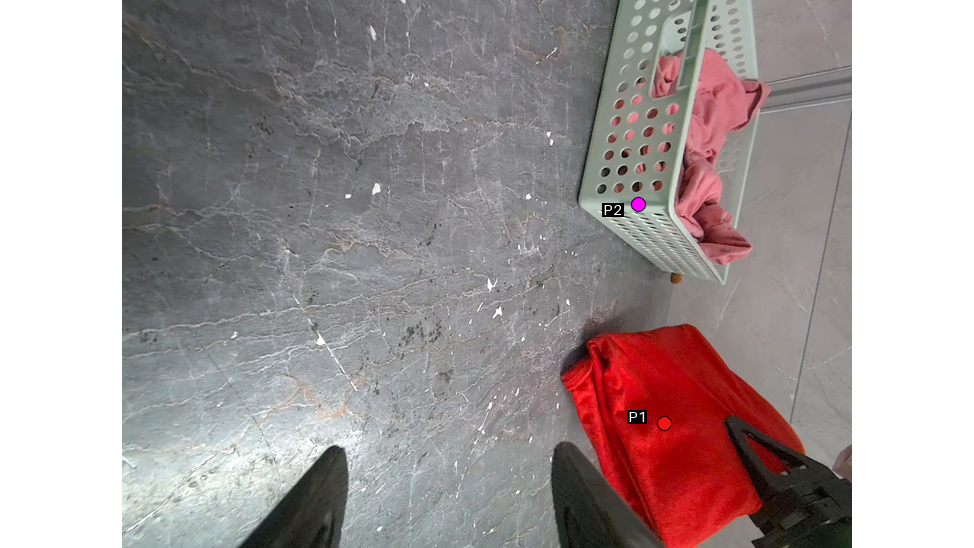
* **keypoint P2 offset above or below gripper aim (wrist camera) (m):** 0.019 up
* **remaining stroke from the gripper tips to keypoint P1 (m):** 0.171
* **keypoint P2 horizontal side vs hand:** right
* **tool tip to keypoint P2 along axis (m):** 0.207
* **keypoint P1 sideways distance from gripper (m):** 0.216 right
